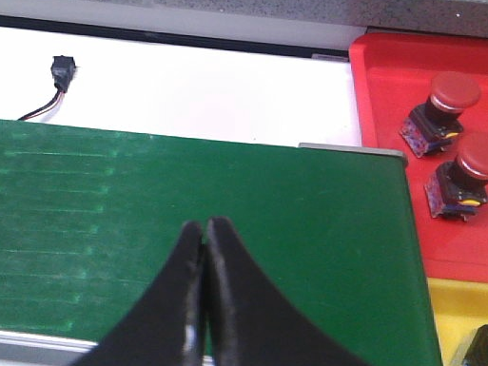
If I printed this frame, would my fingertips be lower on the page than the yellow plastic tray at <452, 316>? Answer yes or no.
No
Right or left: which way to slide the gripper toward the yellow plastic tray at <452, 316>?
right
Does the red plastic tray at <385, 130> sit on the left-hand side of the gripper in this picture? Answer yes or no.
No
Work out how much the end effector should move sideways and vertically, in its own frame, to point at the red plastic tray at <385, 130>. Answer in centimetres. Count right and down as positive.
[16.7, 8.5]
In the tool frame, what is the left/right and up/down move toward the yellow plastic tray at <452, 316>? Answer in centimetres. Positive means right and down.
[17.4, 17.2]
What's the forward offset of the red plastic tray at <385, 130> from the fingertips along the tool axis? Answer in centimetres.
31.5
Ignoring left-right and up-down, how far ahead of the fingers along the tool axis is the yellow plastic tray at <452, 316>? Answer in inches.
6.7
